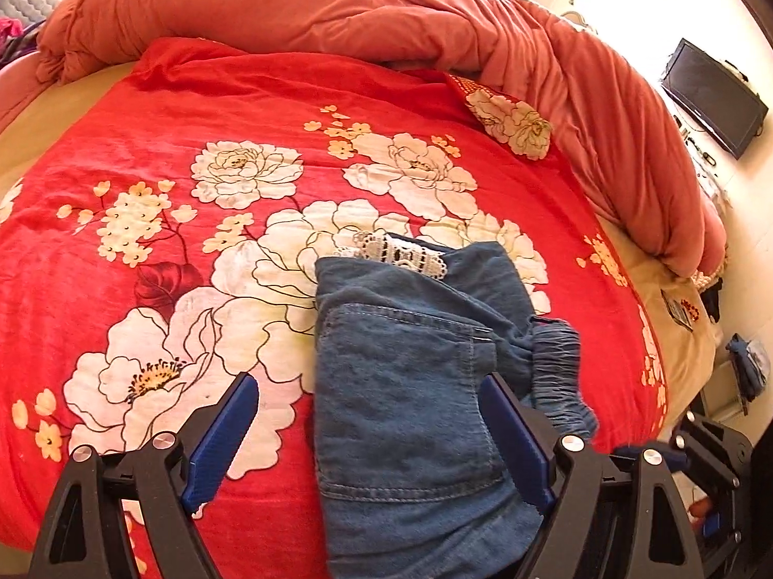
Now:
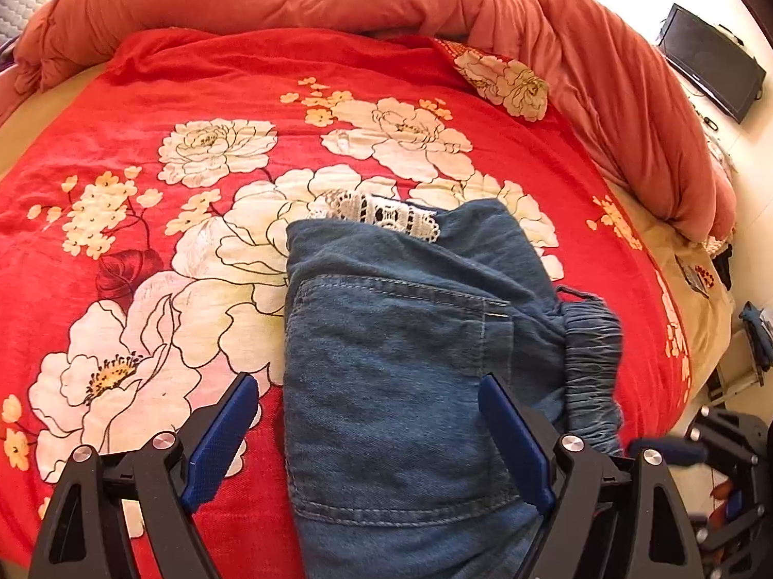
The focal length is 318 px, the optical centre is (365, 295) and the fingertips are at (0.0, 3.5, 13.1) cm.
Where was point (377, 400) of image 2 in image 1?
[389, 404]
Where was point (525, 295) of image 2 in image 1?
[505, 324]
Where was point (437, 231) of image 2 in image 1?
[444, 270]
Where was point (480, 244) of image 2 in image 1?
[480, 282]
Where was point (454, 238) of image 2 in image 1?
[458, 276]
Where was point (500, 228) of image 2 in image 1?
[498, 269]
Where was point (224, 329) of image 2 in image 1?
[262, 343]
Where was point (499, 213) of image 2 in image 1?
[498, 255]
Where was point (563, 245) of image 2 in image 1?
[552, 281]
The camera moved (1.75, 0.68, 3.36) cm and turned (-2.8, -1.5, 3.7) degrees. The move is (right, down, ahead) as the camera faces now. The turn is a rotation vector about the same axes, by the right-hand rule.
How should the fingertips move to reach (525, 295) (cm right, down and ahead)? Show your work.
Match in image 1: (505, 324)
Lens distortion: too large to triangulate
Depth by eye: about 14.7 cm
Right of the camera: about 8.1 cm
Down from the camera: about 0.0 cm
From the fingertips = (right, down, depth) - fingertips = (8.1, 0.0, 14.7) - (0.0, 3.5, 13.1) = (8.1, -3.5, 1.6) cm
Would the fingertips close on that exact spot? no
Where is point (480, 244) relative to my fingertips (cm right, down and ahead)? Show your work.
Match in image 1: (480, 282)
Lens distortion: too large to triangulate
Depth by eye: about 19.2 cm
Right of the camera: about 7.4 cm
Down from the camera: about -3.3 cm
From the fingertips = (right, down, depth) - fingertips = (7.4, -3.3, 19.2) - (0.0, 3.5, 13.1) = (7.4, -6.8, 6.1) cm
Would the fingertips close on that exact spot? no
